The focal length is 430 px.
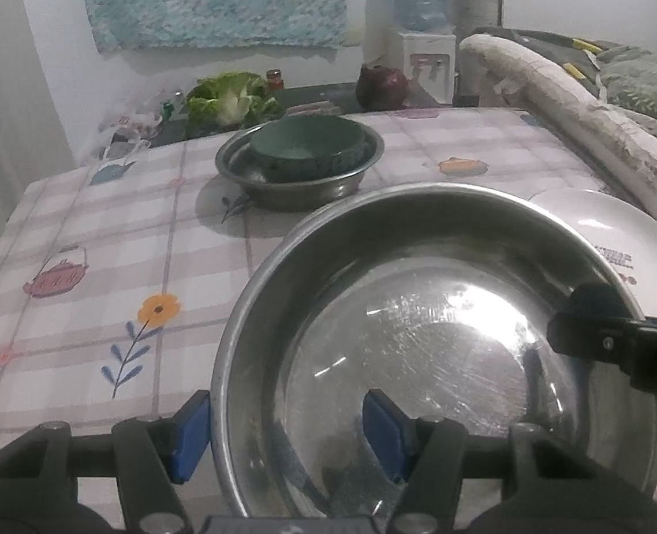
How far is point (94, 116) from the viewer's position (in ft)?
5.740

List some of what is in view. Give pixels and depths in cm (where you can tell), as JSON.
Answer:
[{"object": "smaller steel bowl", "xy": [298, 187], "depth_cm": 37.4}, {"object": "plaid floral tablecloth", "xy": [101, 262], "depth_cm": 37.7}, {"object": "cabbage", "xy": [231, 101], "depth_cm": 70.6}, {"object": "dark red vegetable", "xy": [381, 86], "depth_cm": 70.9}, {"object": "large steel bowl", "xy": [430, 320], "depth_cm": 19.6}, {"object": "green bowl", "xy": [303, 147]}]

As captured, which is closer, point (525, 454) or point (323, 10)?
point (525, 454)

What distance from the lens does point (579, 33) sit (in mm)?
1897

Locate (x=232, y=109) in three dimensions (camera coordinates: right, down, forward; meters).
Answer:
(-0.163, -0.279, 0.709)

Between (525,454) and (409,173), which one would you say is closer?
(525,454)

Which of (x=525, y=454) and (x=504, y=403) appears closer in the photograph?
(x=525, y=454)

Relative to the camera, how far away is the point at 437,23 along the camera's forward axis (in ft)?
5.729

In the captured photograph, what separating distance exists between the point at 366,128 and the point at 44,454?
0.437 meters

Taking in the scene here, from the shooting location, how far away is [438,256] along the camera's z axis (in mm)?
205

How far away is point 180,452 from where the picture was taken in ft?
0.319

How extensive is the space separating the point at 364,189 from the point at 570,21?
2348 mm

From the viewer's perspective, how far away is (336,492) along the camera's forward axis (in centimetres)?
15.0

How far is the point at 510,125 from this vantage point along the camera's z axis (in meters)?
0.584

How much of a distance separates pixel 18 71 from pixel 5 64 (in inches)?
2.73

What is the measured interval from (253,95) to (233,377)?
2.112 feet

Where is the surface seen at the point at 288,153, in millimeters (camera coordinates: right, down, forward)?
(-38, -113, 420)

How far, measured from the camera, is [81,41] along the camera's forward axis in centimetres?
158.7
